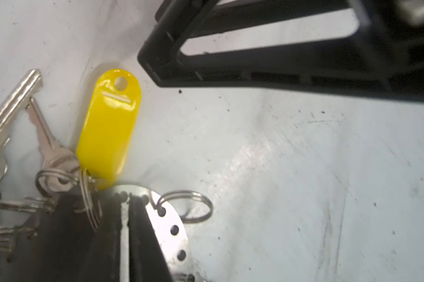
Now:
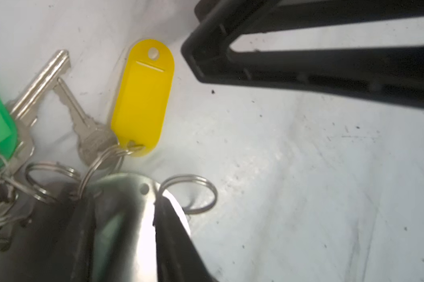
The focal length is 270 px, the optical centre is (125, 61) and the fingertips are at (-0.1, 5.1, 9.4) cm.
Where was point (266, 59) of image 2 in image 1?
[212, 61]
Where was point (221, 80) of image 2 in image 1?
[177, 83]
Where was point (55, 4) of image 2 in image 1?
[19, 21]
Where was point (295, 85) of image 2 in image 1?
[242, 83]
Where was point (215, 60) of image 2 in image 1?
[168, 66]
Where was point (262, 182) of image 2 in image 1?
[233, 174]
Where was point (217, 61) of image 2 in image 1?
[170, 66]
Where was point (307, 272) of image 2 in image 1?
[282, 256]
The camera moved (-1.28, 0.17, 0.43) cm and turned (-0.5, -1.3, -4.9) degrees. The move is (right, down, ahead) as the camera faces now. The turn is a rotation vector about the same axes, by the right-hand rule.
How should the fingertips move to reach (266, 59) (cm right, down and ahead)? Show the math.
Same point in image 1: (212, 61)
Lens distortion: small
Without the rotation = (212, 61) rotated by (0.5, 1.3, 4.9) degrees = (219, 66)
Disparity in x = 219 - 266 = -47 px
Pixels from centre = 219 - 125 = 94 px
Depth = (focal length * move right - pixels from centre * move ahead) / disparity = (270 * (-1.28) - 94 * 0.43) / (-47) = (-345.6 - 40.42) / (-47) = -386.02 / (-47) = 8.2 cm
Right of the camera = (x - centre x) * depth / focal length = (266 - 125) * 8.2 / 270 = 4.3 cm
Down from the camera = (y - centre y) * depth / focal length = (59 - 61) * 8.2 / 270 = -0.1 cm
Offset = (right, down, depth) - fingertips = (4.3, -0.1, 8.2) - (-0.1, 5.1, 9.4) = (4.4, -5.2, -1.2) cm
Would closing now pinch that exact spot? no
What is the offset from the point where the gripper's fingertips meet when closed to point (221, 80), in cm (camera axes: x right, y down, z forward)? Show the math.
Same point in image 1: (177, 83)
Lens distortion: small
Without the rotation = (177, 83) rotated by (0.5, 1.3, 4.9) degrees = (181, 85)
Disparity in x = 181 - 221 = -40 px
Pixels from centre = 181 - 125 = 56 px
Depth = (focal length * move right - pixels from centre * move ahead) / disparity = (270 * (-1.28) - 56 * 0.43) / (-40) = (-345.6 - 24.08) / (-40) = -369.68 / (-40) = 9.2 cm
Right of the camera = (x - centre x) * depth / focal length = (221 - 125) * 9.2 / 270 = 3.3 cm
Down from the camera = (y - centre y) * depth / focal length = (80 - 61) * 9.2 / 270 = 0.6 cm
Offset = (right, down, depth) - fingertips = (3.3, 0.6, 9.2) - (-0.1, 5.1, 9.4) = (3.4, -4.5, -0.2) cm
Would closing now pinch that exact spot? no
